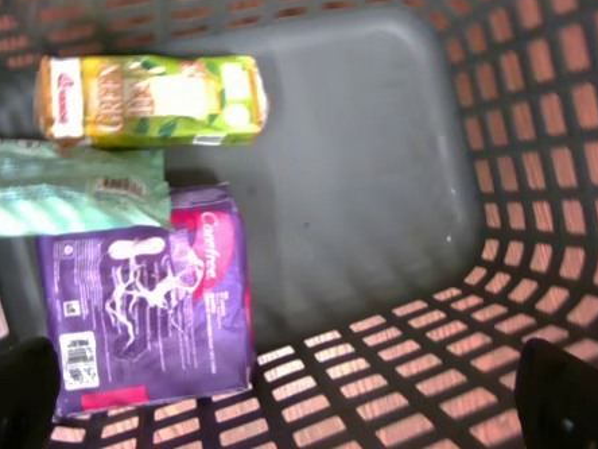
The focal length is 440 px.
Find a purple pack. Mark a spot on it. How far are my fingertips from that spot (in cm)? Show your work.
Where the fingertips would meet: pixel (276, 362), depth ≈ 9.5 cm
Purple pack: pixel (148, 295), depth ≈ 25.1 cm
Forward = object depth - fingertip depth = 25.1 - 9.5 = 15.6 cm
Right of the fingertips ≈ -7.5 cm
Down from the fingertips ≈ 1.7 cm
Total distance = √(forward² + right² + down²) = √(15.6² + (-7.5)² + 1.7²) = 17.4 cm
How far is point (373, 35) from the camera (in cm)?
35.2
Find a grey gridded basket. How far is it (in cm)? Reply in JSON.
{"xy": [469, 180], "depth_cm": 36.1}
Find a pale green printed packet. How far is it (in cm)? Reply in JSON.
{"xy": [14, 188], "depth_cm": 22.8}
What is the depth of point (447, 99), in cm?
35.7
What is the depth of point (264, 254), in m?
0.331
